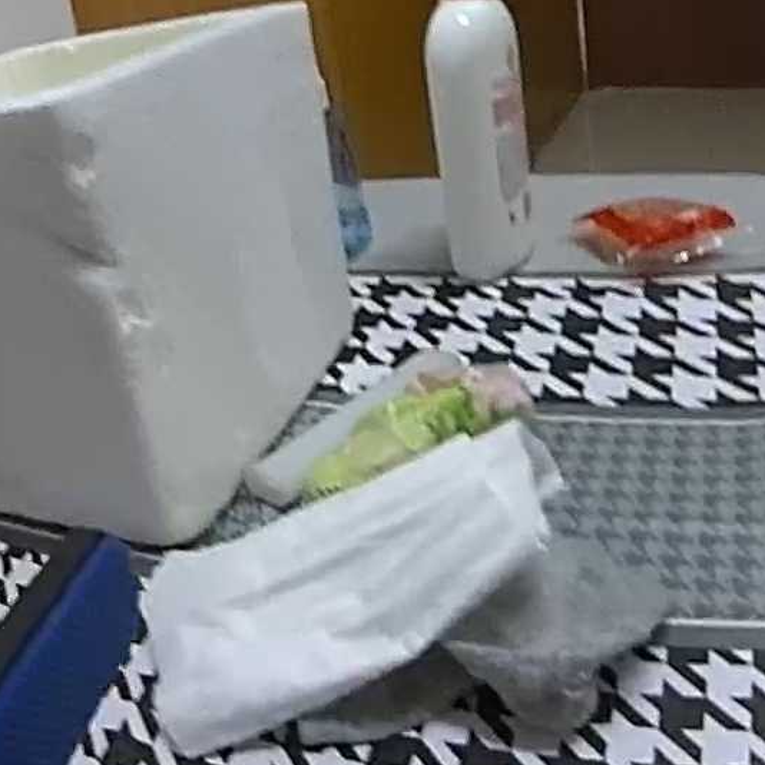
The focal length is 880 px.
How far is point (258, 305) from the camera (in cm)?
32.8
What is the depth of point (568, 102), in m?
3.600
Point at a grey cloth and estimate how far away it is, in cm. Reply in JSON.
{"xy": [570, 638], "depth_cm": 20.7}
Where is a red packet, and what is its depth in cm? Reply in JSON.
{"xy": [656, 229], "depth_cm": 44.7}
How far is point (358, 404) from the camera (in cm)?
34.9
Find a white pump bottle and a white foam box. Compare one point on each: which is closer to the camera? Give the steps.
White pump bottle: pixel (480, 129), depth ≈ 43.0 cm
White foam box: pixel (69, 258), depth ≈ 23.9 cm
Depths: 23.9 < 43.0
Closer: white foam box
